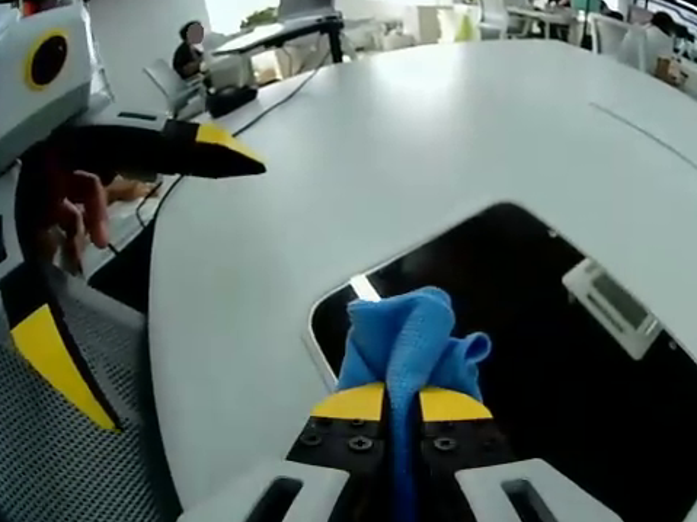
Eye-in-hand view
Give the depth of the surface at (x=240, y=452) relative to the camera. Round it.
about 12 cm
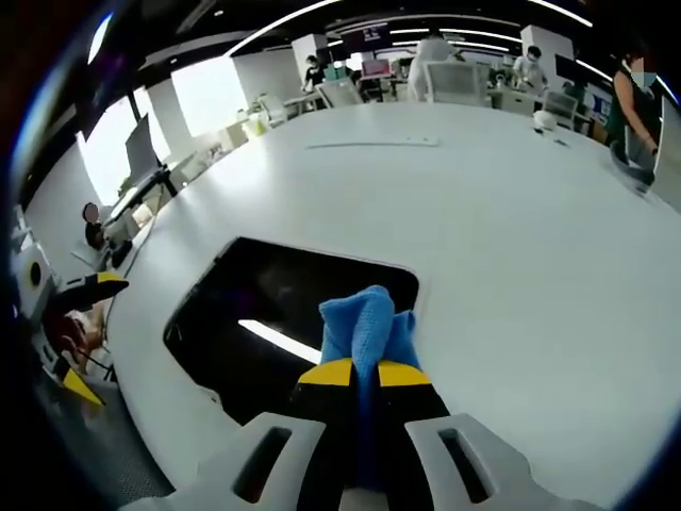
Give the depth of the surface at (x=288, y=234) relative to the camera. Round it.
about 24 cm
